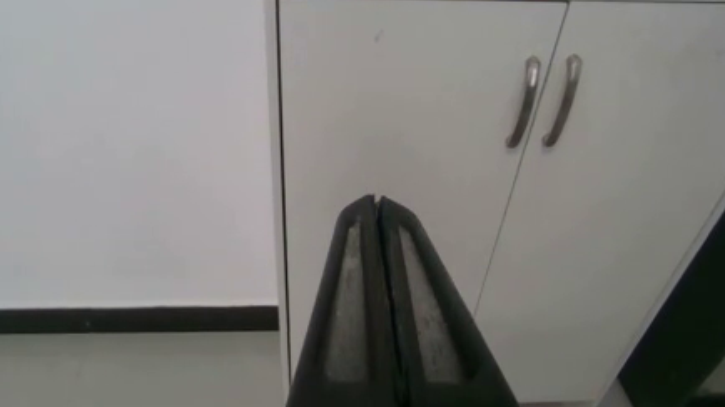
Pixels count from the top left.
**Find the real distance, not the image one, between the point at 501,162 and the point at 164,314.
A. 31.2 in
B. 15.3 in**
A.

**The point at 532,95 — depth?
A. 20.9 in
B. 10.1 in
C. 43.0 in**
A.

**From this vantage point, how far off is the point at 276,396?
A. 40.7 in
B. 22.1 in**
A.

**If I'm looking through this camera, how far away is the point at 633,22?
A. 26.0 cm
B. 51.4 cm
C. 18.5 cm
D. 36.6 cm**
B.

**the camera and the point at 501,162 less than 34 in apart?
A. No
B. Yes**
B.

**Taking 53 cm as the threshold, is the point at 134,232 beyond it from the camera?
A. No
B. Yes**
B.

